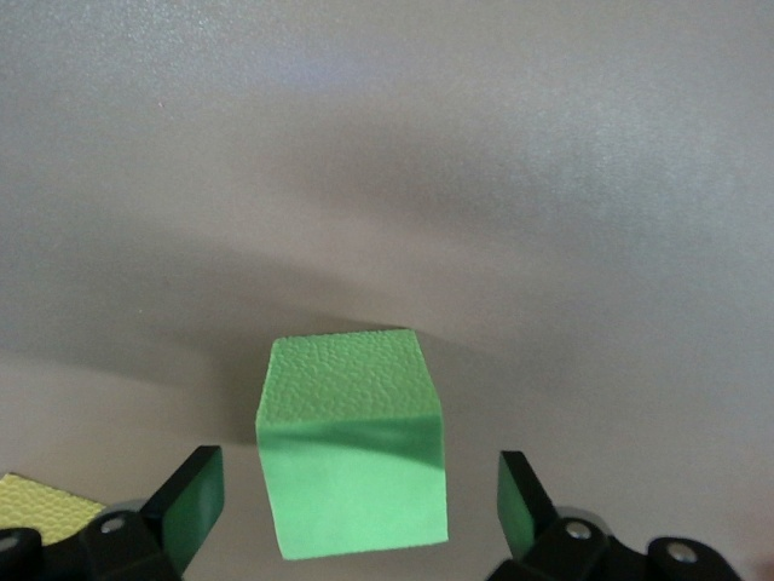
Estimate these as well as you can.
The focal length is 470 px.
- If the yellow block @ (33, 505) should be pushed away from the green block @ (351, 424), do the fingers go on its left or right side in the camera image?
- right
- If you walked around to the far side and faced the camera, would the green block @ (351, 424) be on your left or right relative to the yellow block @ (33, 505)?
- left
